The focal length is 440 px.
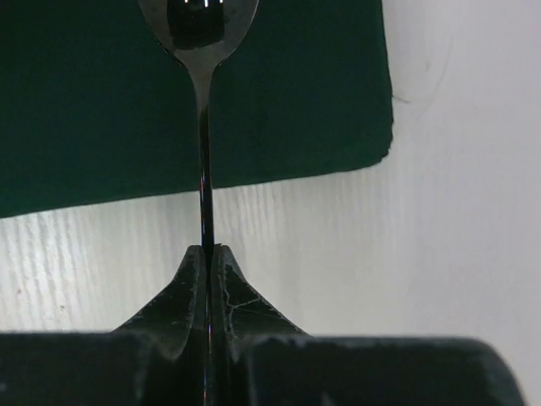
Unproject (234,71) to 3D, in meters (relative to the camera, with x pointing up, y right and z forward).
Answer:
(0.054, -0.015, 0.177)

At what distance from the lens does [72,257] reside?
7.41 inches

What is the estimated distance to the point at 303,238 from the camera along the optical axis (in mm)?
213

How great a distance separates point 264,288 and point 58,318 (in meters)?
0.099

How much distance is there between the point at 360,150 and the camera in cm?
18.9

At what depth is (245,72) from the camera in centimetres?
17.8

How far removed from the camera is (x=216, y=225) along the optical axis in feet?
0.660

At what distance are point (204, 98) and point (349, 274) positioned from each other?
0.411 feet

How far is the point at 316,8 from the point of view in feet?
0.587

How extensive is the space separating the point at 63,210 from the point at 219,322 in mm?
131

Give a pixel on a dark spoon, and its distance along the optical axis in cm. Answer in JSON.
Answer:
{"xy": [197, 5], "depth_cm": 12.4}

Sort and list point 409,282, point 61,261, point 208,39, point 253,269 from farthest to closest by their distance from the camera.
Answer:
1. point 409,282
2. point 253,269
3. point 61,261
4. point 208,39

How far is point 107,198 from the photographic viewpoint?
0.174 m

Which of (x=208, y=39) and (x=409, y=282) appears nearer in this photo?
(x=208, y=39)

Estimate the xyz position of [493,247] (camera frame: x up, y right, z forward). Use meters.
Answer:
(-0.023, 0.113, 0.240)

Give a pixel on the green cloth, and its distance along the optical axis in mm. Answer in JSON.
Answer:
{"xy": [92, 142], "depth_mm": 169}

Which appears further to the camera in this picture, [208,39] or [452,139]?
[452,139]

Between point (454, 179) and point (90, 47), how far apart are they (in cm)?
17.7

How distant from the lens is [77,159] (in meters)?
0.169
